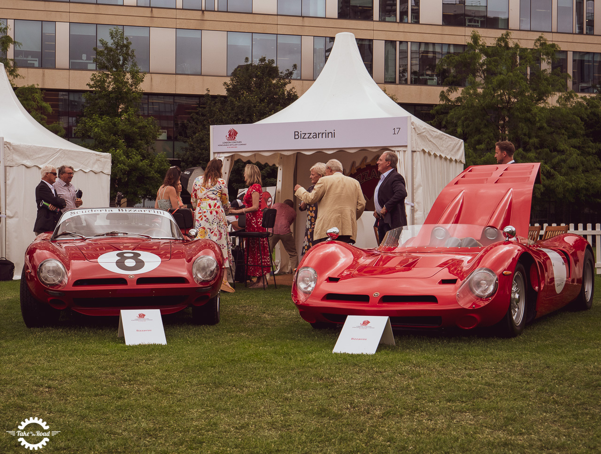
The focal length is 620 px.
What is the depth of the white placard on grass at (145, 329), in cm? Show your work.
Opposite edges: (118, 330), (164, 330)
Real size: about 36.7 cm
Apparent size = 164 - 118 = 46 px
Distance = focal length * real size / apparent size = 620 * 36.7 / 46 = 494.7 cm
